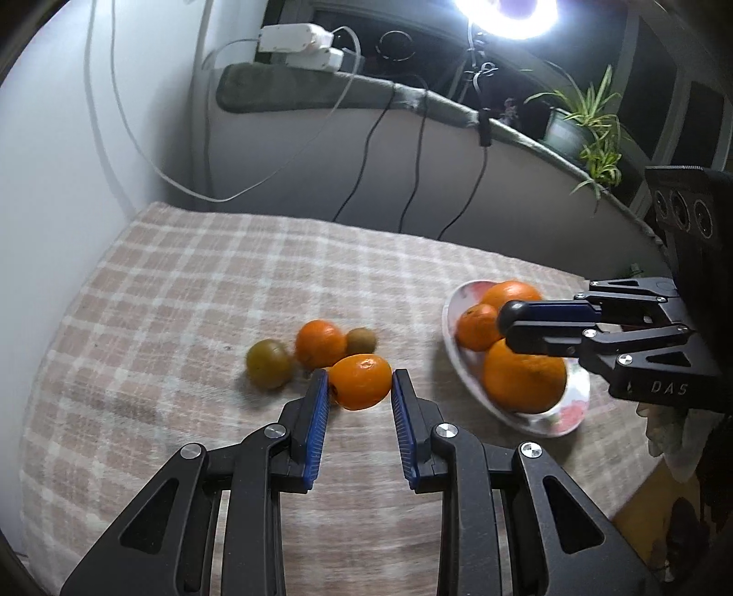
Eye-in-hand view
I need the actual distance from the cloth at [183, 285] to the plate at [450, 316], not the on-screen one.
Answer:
24.4 cm
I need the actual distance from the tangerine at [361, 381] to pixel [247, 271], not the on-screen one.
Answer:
19.6 cm
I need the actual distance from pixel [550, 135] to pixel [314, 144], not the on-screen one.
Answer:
54.4 cm
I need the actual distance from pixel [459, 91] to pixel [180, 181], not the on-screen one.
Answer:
52.4 cm
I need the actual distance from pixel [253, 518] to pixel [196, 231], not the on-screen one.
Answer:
32.1 cm
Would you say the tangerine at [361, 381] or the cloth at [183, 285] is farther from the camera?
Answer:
the cloth
